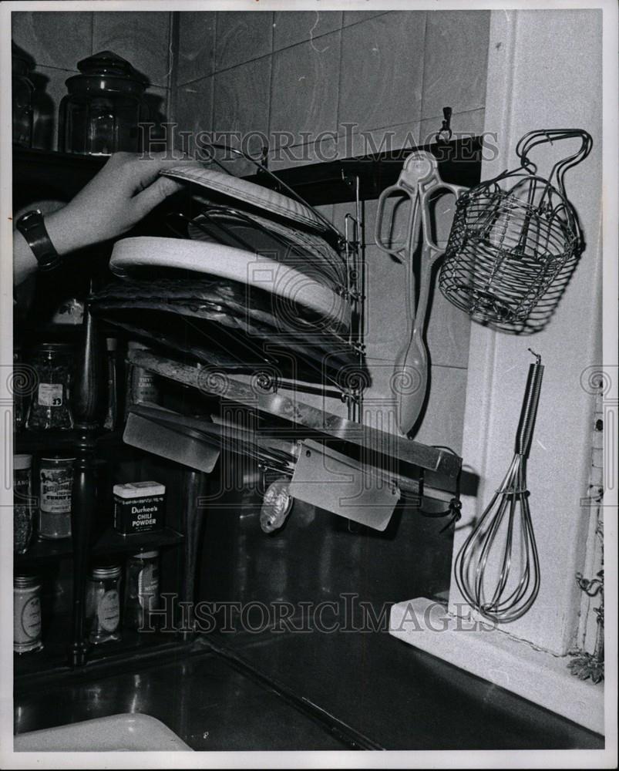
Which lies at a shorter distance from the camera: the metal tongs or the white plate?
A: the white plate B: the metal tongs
A
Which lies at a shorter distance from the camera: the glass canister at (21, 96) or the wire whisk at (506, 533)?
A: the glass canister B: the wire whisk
B
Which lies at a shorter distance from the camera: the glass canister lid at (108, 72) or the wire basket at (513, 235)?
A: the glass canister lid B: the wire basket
B
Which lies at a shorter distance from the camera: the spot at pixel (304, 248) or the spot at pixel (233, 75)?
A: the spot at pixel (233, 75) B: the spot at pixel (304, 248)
B
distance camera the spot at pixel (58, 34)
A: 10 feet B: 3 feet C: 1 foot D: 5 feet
D
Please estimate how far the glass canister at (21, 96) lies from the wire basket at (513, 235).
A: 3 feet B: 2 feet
B
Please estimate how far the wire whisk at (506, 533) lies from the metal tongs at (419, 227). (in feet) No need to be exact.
1 foot.
